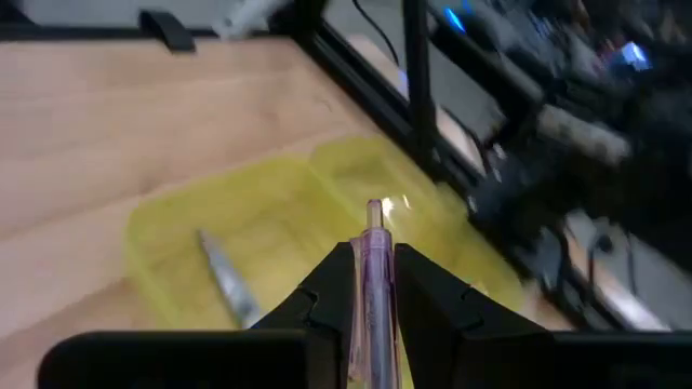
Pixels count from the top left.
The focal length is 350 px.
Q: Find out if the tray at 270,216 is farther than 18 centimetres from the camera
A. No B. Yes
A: B. Yes
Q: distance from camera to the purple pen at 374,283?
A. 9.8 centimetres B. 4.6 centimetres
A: A. 9.8 centimetres
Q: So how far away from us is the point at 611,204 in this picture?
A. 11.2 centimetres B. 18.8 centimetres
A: B. 18.8 centimetres
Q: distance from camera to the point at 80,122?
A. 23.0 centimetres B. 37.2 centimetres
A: A. 23.0 centimetres
